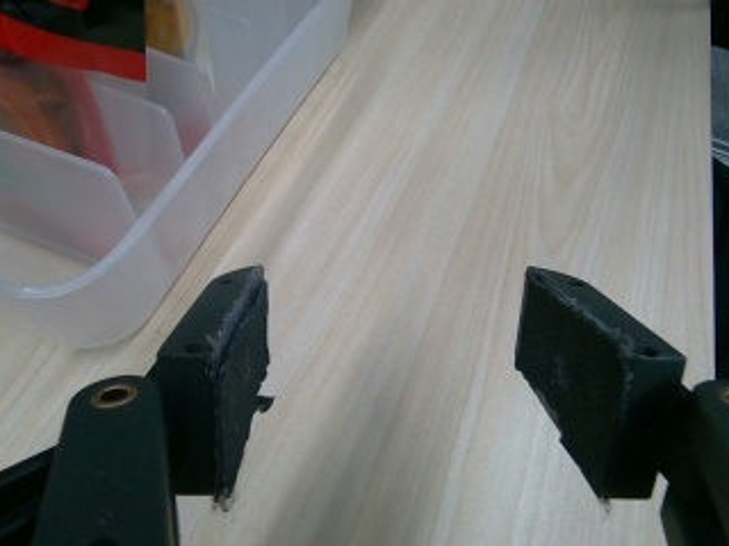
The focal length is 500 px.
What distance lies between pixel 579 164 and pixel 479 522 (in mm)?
172

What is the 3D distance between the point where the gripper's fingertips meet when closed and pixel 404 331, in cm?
7.2

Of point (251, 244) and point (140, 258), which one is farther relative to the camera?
point (251, 244)

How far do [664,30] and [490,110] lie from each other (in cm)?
15.6

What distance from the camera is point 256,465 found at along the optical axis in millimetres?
153

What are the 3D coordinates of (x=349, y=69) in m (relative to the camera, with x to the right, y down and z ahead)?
(-0.008, -0.110, 0.265)

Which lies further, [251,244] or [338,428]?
[251,244]

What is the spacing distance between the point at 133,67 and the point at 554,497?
175 mm

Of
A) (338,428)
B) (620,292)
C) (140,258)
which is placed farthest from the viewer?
(620,292)

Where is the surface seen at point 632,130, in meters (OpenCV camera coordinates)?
(0.139, -0.074, 0.260)

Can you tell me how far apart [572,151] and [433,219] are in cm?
8.8

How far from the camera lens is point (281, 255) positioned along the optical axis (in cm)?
19.6

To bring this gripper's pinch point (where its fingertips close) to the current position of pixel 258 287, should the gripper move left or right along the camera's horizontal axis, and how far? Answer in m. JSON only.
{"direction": "left", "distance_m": 0.027}

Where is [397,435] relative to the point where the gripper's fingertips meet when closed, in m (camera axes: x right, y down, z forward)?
(0.004, 0.046, 0.049)

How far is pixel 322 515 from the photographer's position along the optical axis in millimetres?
148

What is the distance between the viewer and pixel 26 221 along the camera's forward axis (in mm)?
170

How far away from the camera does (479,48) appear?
287 millimetres

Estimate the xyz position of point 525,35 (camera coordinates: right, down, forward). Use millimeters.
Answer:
(97, -144, 300)

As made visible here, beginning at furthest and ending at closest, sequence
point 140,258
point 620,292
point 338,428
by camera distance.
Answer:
point 620,292, point 338,428, point 140,258

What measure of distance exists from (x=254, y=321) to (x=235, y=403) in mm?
17

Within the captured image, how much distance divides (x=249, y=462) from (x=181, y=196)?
8.5cm

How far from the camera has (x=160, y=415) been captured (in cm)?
6.2

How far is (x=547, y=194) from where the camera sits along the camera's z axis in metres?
0.229

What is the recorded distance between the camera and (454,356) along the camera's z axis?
0.592 ft

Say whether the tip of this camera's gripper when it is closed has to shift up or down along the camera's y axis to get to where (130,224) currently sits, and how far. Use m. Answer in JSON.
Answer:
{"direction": "up", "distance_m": 0.022}

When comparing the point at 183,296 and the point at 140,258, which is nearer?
the point at 140,258

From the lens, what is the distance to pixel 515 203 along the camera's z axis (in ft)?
0.734
